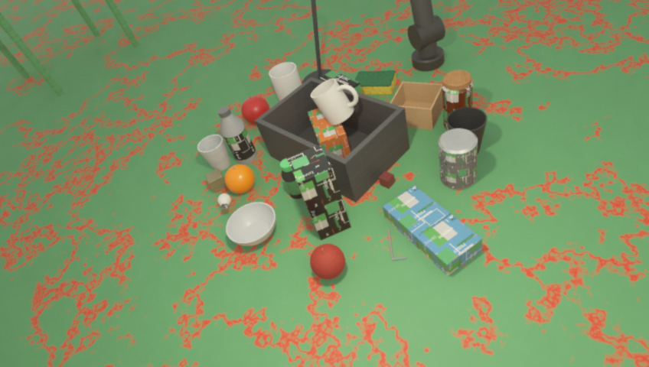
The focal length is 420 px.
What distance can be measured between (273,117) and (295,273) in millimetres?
408

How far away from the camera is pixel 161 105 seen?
4.679 ft

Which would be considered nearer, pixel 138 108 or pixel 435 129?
pixel 435 129

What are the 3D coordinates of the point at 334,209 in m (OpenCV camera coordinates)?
(0.019, 0.052, 0.817)

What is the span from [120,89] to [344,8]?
91.6 centimetres

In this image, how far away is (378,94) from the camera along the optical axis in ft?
3.828

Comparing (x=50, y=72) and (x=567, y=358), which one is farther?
(x=50, y=72)

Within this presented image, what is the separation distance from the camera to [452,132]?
2.733 feet

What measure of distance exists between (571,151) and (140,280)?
960mm

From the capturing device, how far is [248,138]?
1.065m

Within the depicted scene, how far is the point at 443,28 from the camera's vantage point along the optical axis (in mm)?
1125

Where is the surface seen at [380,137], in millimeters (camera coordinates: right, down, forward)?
(120, -98, 885)

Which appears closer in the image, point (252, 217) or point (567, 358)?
point (567, 358)

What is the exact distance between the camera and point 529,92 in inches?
40.37

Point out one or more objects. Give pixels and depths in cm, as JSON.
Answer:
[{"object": "can", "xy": [458, 158], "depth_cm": 80.4}, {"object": "bowl", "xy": [251, 224], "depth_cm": 93.8}, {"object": "box", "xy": [432, 229], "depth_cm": 77.3}, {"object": "block", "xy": [216, 180], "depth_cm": 102.5}]

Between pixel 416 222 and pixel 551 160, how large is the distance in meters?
0.329

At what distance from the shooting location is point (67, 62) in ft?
6.294

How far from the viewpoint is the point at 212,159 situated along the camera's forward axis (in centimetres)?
106.4
